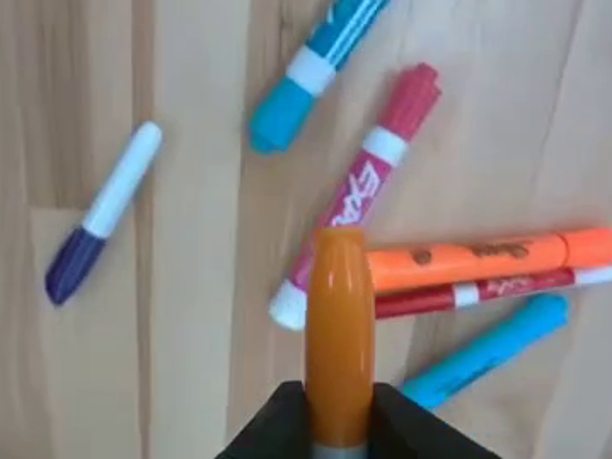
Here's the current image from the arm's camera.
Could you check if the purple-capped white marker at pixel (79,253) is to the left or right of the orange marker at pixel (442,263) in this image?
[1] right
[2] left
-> 2
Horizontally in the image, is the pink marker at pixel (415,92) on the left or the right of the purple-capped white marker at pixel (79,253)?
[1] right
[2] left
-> 1
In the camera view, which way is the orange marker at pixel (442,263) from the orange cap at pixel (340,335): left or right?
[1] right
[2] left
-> 1
